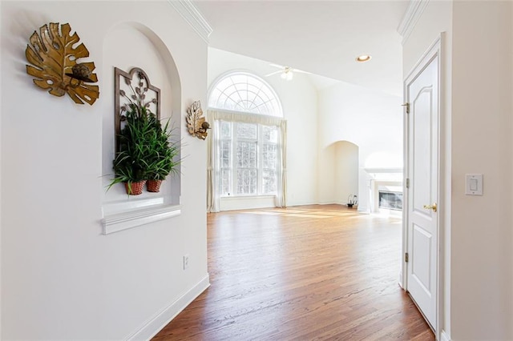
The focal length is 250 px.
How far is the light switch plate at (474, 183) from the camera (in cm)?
148.4
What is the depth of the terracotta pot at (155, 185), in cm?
183.6
